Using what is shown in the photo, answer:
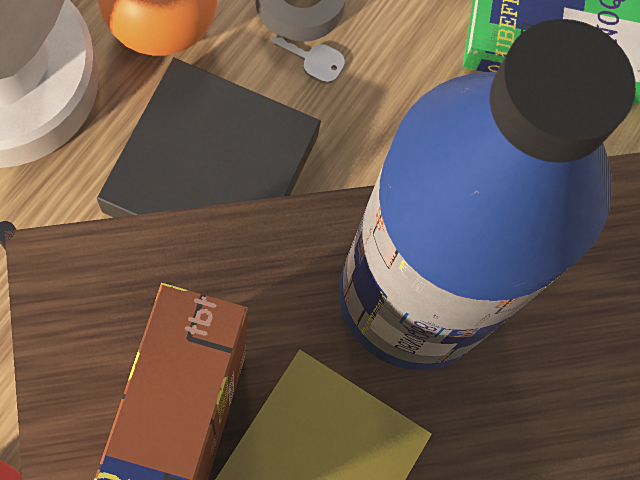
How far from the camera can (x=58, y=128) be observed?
59.3 centimetres

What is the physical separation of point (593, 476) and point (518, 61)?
0.222 m

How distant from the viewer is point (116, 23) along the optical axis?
0.598m

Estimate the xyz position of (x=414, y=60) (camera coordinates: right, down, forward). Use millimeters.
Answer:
(64, -122, 659)

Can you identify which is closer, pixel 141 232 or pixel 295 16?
pixel 141 232

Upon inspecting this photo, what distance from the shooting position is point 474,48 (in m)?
0.637

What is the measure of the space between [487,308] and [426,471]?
11.3 centimetres

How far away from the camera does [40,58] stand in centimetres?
58.0

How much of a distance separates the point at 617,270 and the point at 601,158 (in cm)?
17.2

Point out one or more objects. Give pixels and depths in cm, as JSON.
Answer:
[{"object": "bottle", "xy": [487, 196], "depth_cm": 24.2}]

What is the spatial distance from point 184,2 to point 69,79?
0.280 feet

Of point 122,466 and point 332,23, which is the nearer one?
point 122,466

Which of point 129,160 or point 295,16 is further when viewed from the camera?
point 295,16

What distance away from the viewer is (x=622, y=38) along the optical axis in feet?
2.126

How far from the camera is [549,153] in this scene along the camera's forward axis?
0.720 feet

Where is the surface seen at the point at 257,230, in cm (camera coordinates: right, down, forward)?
(-2.6, -0.4, 40.1)

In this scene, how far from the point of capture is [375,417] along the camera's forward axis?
12.93 inches

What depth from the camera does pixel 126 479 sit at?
284 mm
